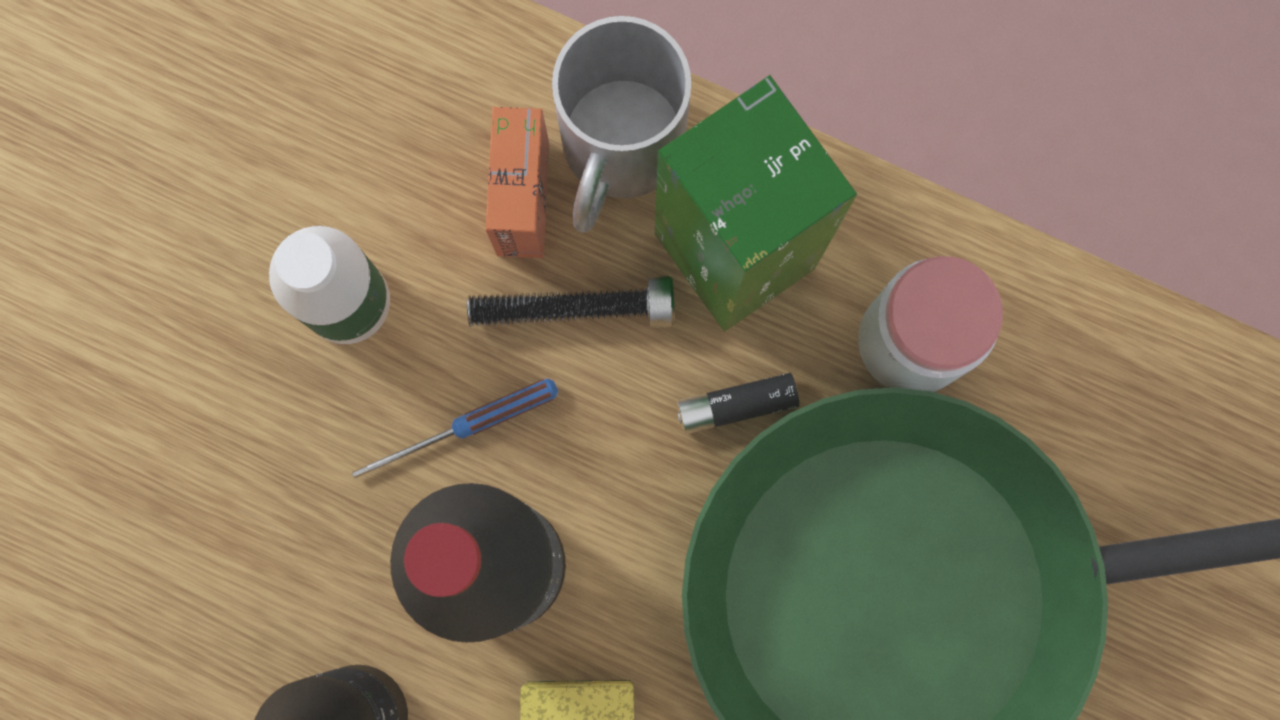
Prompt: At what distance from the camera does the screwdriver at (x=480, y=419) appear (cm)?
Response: About 97.3 cm

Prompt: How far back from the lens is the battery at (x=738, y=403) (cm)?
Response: About 96.6 cm

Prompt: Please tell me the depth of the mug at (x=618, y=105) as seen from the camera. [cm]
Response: About 100.7 cm

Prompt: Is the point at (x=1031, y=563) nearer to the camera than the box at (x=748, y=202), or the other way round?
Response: The box at (x=748, y=202)

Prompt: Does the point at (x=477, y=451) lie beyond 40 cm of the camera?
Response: Yes

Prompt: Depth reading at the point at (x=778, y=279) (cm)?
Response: About 92.0 cm

